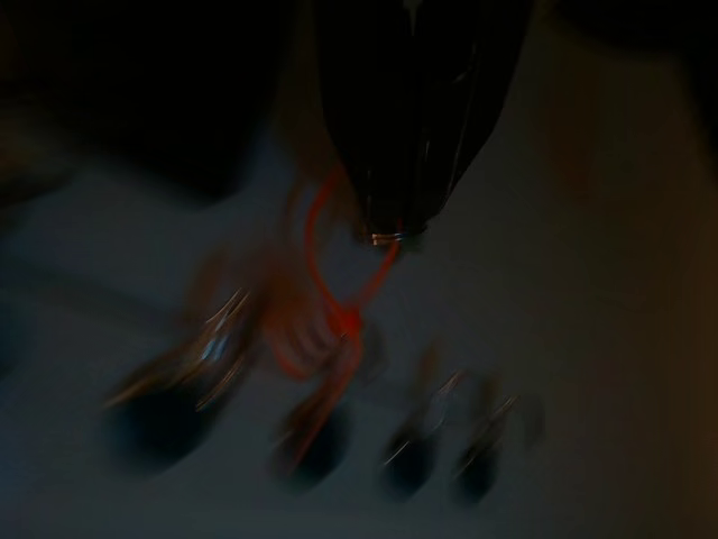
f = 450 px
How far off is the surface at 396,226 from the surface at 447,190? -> 0.02 m
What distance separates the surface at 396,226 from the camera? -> 0.10 m
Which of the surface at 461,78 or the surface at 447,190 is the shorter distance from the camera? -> the surface at 461,78
